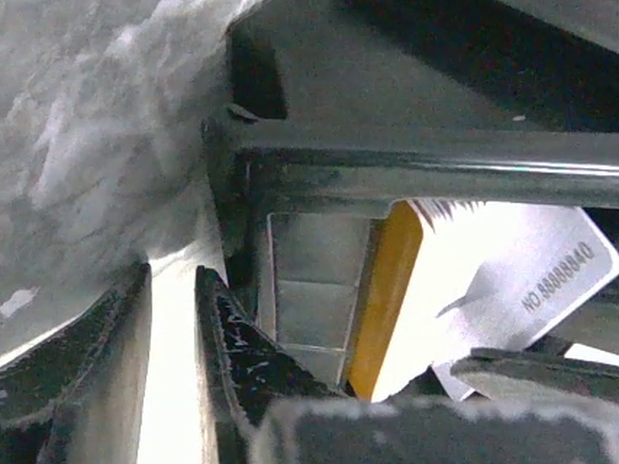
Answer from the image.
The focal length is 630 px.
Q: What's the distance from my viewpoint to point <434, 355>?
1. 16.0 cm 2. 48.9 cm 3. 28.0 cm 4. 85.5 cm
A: 1
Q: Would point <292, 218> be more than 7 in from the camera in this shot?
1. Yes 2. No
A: 2
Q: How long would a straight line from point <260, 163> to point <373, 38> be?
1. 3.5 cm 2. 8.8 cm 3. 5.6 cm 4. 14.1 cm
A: 1
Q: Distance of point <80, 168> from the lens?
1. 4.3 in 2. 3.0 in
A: 1
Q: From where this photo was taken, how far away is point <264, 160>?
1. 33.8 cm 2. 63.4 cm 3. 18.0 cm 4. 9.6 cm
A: 4
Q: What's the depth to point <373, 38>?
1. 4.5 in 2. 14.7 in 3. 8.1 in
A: 1
